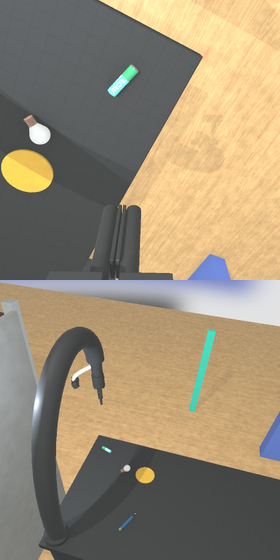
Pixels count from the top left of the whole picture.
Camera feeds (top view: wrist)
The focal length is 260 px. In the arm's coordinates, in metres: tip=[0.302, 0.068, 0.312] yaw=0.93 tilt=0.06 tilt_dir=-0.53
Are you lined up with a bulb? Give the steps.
Bulb: pixel (37, 131)
Spot straight below the gripper: (139, 71)
Gap right in the picture: about -0.148 m
Gap up in the picture: about -0.086 m
Picture right, in the arm's axes = (cos(yaw), sin(yaw)) = (cos(0.93), sin(0.93)) = (0.598, 0.802)
Picture up, in the arm's axes = (-sin(yaw), cos(yaw)) = (-0.802, 0.598)
Move = gap right * picture right + gap up * picture up = -0.148 * (0.598, 0.802) + (-0.086) * (-0.802, 0.598) = (-0.020, -0.170) m
New position = tip + move = (0.302, 0.068) + (-0.020, -0.170) = (0.282, -0.102) m
Length of the move = sqrt((-0.020)^2 + (-0.170)^2) = 0.171 m
Lined up (within 0.02 m)? 0.171 >= 0.02, so no
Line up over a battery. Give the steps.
Battery: pixel (123, 80)
Spot straight below the gripper: (139, 71)
Gap right in the picture: about -0.021 m
Gap up in the picture: about -0.010 m
Picture right, in the arm's axes = (cos(yaw), sin(yaw)) = (cos(0.93), sin(0.93)) = (0.598, 0.802)
Picture up, in the arm's axes = (-sin(yaw), cos(yaw)) = (-0.802, 0.598)
Move = gap right * picture right + gap up * picture up = -0.021 * (0.598, 0.802) + (-0.010) * (-0.802, 0.598) = (-0.005, -0.023) m
New position = tip + move = (0.302, 0.068) + (-0.005, -0.023) = (0.297, 0.045) m
Length of the move = sqrt((-0.005)^2 + (-0.023)^2) = 0.024 m
Lined up to begin with (within 0.02 m)? 0.024 >= 0.02, so no
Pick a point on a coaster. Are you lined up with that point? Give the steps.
Coaster: pixel (27, 170)
Spot straight below the gripper: (139, 71)
Gap right in the picture: about -0.188 m
Gap up in the picture: about -0.170 m
Picture right, in the arm's axes = (cos(yaw), sin(yaw)) = (cos(0.93), sin(0.93)) = (0.598, 0.802)
Picture up, in the arm's axes = (-sin(yaw), cos(yaw)) = (-0.802, 0.598)
Move = gap right * picture right + gap up * picture up = -0.188 * (0.598, 0.802) + (-0.170) * (-0.802, 0.598) = (0.024, -0.252) m
New position = tip + move = (0.302, 0.068) + (0.024, -0.252) = (0.326, -0.184) m
Length of the move = sqrt(0.024^2 + (-0.252)^2) = 0.253 m
Lined up (within 0.02 m)? 0.253 >= 0.02, so no
